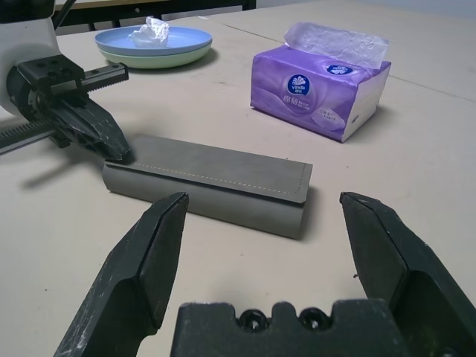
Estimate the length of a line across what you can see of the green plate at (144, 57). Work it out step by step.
Actual span ≈ 15.3 cm
Edge pixels: (108, 60), (205, 54)
Span in the image = sqrt((205 - 108)^2 + (60 - 54)^2) = 97 px
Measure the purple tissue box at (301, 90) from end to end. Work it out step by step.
Actual span ≈ 14.4 cm
Edge pixels: (252, 83), (377, 103)
Span in the image = sqrt((377 - 252)^2 + (103 - 83)^2) = 127 px
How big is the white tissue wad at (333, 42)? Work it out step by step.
Actual span ≈ 10.6 cm
Edge pixels: (286, 32), (384, 54)
Span in the image = sqrt((384 - 286)^2 + (54 - 32)^2) = 100 px
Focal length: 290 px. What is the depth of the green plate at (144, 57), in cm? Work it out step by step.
Depth = focal length * actual span / span in the image = 290 * 15.3 / 97 = 45.7 cm
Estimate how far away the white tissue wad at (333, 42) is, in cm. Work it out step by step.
Depth = focal length * actual span / span in the image = 290 * 10.6 / 100 = 30.7 cm
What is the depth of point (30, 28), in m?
0.211
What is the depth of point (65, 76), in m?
0.219
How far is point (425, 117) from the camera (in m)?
0.358
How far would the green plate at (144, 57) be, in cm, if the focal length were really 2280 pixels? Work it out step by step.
Depth = focal length * actual span / span in the image = 2280 * 15.3 / 97 = 359.6 cm
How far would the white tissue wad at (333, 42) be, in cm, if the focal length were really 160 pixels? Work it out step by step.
Depth = focal length * actual span / span in the image = 160 * 10.6 / 100 = 17.0 cm
